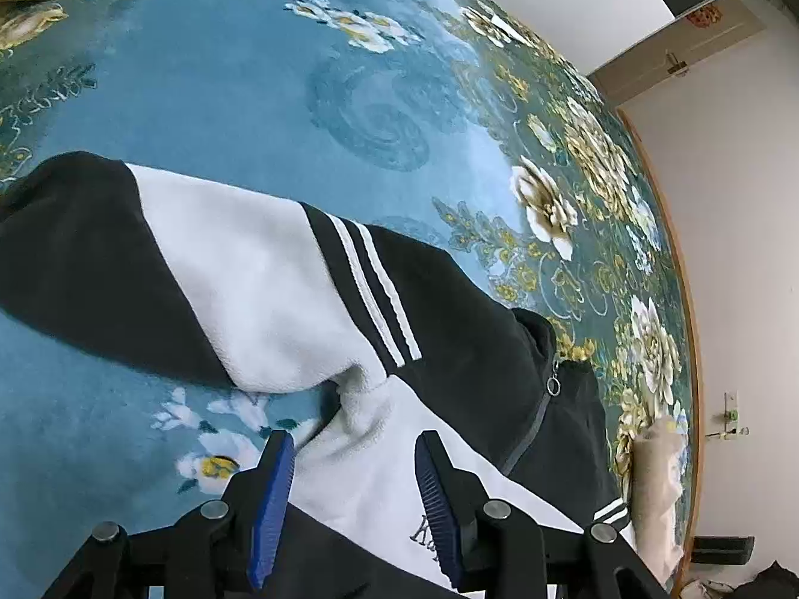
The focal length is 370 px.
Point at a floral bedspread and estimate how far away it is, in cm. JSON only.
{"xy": [324, 69], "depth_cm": 33.9}
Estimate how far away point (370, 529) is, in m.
0.262
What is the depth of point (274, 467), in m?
0.095
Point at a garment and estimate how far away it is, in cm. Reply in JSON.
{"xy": [184, 278], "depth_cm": 23.2}
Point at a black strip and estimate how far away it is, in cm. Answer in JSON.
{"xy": [328, 240], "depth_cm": 27.5}
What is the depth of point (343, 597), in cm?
23.8
